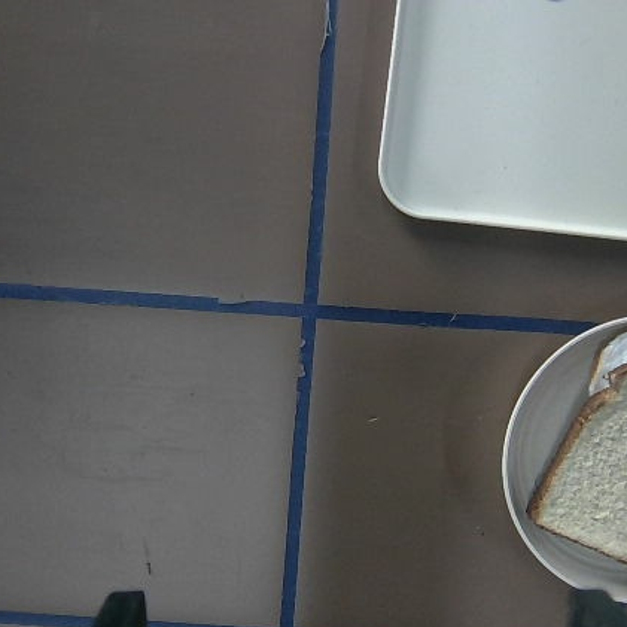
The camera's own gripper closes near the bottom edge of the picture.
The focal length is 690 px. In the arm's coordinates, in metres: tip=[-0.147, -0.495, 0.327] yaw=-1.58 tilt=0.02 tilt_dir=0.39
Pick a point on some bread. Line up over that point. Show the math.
Bread: pixel (626, 490)
Going straight down, the gripper lands at: (318, 399)
Error right in the image ≈ 0.210 m
Error up in the image ≈ -0.062 m
Image right, in the arm's axes = (cos(yaw), sin(yaw)) = (cos(-1.58), sin(-1.58)) = (-0.009, -1.000)
Image up, in the arm's axes = (-sin(yaw), cos(yaw)) = (1.000, -0.009)
Move = error right × image right + error up × image up = 0.210 × (-0.009, -1.000) + (-0.062) × (1.000, -0.009) = (-0.064, -0.209) m
Target = tip + move = (-0.147, -0.495) + (-0.064, -0.209) = (-0.211, -0.704) m
Length of the move = √((-0.064)² + (-0.209)²) = 0.219 m
Lined up already (within 0.02 m)? 0.219 ≥ 0.02, so no
